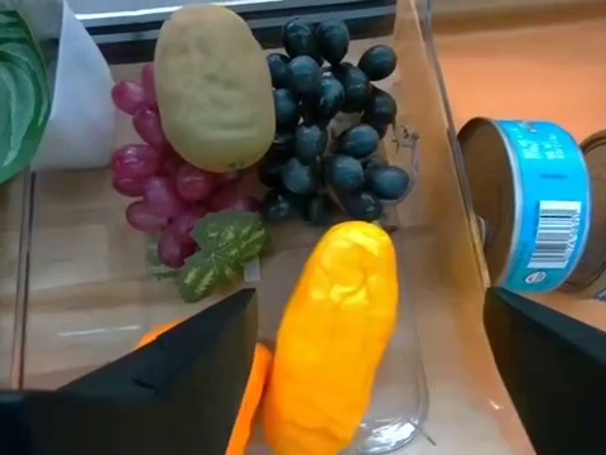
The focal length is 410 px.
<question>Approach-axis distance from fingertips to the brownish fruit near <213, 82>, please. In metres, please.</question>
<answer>About 0.075 metres, forward only.</answer>
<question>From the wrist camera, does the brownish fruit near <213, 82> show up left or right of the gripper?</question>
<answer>Left, that's it.</answer>
